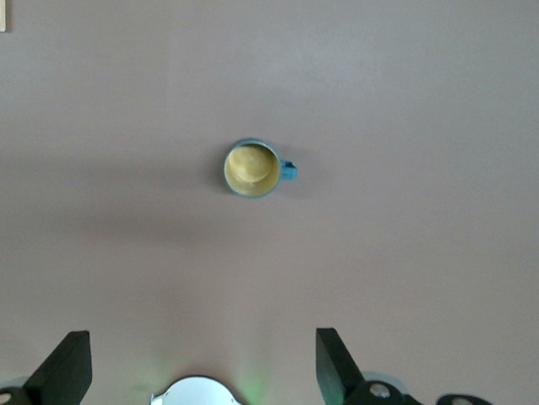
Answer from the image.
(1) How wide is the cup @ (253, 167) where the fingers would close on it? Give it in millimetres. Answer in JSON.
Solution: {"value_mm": 94}
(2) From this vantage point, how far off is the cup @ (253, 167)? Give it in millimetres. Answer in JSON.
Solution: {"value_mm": 625}
